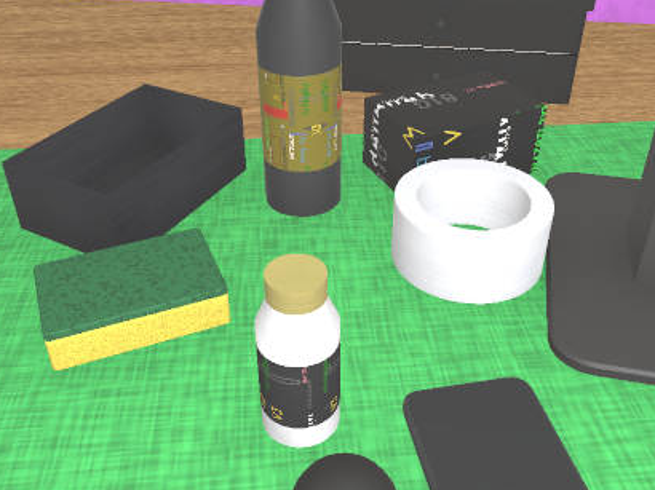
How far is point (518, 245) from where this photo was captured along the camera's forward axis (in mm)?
451

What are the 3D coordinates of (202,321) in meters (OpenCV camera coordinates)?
(-0.077, 0.047, 0.448)

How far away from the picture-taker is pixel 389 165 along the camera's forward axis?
576 millimetres

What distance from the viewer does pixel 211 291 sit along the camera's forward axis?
1.440 ft

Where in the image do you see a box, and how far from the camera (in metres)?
(451,126), 0.541 metres

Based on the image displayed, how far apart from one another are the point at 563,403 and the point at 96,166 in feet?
1.307

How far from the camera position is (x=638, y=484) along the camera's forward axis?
14.40 inches

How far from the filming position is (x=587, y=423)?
1.299 ft

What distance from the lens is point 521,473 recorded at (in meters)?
0.361

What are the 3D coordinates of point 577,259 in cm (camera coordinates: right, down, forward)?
(17.0, 0.9, 49.5)

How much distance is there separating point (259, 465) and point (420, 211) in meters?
0.192

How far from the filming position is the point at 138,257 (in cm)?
46.5

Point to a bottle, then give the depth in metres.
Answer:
(297, 351), 0.343 metres

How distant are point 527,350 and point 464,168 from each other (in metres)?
0.143

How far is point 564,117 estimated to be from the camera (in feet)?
7.244
